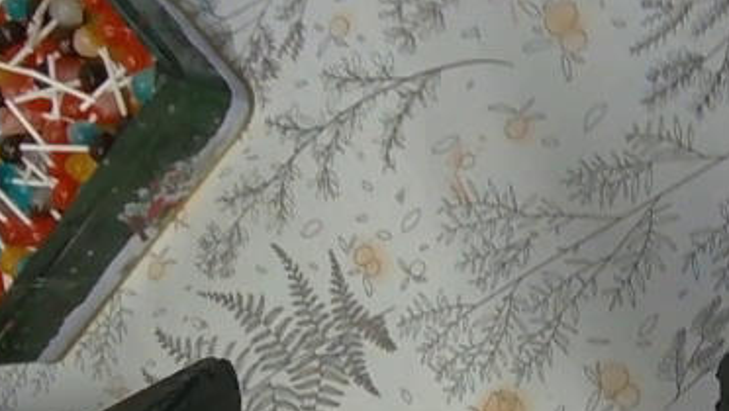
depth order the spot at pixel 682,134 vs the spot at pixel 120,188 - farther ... spot at pixel 120,188
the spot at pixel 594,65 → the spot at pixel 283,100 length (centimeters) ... 13.3
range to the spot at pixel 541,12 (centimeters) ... 31.1
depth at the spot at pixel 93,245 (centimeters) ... 36.7
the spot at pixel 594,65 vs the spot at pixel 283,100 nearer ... spot at pixel 594,65
